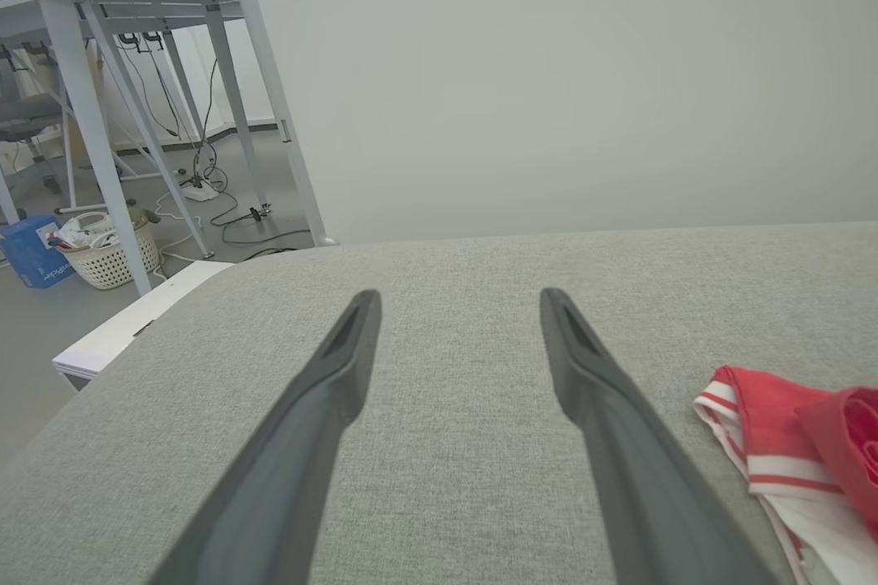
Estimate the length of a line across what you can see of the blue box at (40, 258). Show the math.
Actual size: about 22.7 cm
Edges: (20, 220), (54, 284)
Size in pixels = sqrt((54 - 20)^2 + (284 - 220)^2) = 72 px
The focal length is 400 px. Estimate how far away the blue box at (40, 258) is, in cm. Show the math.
Depth = focal length * actual size / size in pixels = 400 * 22.7 / 72 = 126.1 cm
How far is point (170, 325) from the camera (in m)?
0.378
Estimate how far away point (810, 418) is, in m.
0.167
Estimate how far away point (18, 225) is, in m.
1.265
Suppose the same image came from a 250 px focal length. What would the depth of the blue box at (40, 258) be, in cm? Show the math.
Depth = focal length * actual size / size in pixels = 250 * 22.7 / 72 = 78.8 cm
